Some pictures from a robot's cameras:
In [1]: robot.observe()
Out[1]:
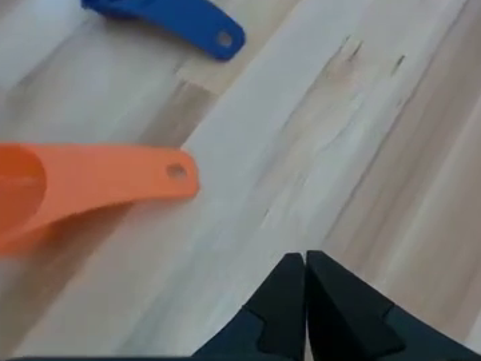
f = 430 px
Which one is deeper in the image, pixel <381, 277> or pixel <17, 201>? Pixel <17, 201>.
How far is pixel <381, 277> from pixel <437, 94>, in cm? 11.4cm.
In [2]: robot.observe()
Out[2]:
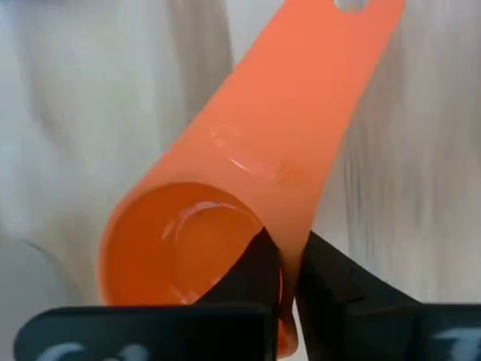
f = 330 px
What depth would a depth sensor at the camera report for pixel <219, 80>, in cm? 14.3cm.
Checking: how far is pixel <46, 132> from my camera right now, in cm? 19.4cm.
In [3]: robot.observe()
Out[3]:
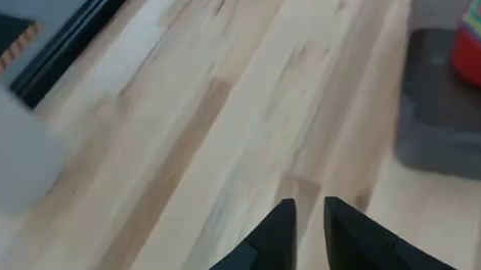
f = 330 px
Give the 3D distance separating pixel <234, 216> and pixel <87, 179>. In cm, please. 16.6cm.
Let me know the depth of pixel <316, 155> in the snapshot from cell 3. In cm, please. 31.1cm.
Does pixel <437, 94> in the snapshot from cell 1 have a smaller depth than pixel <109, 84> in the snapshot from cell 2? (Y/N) N.
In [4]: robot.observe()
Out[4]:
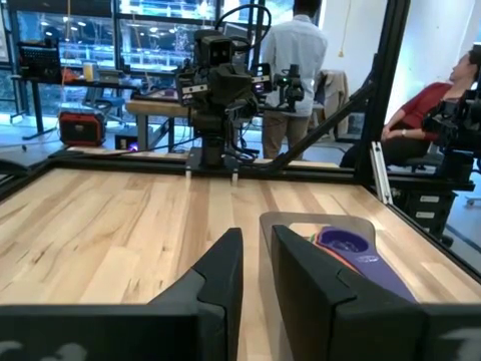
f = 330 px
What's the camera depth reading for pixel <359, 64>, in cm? 366.5cm.
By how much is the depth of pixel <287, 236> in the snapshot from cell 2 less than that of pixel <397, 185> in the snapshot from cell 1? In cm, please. 12.5cm.
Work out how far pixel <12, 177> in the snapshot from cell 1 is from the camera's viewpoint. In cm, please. 24.0cm.
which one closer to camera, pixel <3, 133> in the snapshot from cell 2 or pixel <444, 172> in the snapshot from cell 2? Pixel <444, 172> in the snapshot from cell 2.
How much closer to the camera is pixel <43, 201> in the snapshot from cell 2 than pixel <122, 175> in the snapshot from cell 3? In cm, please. 14.3cm.
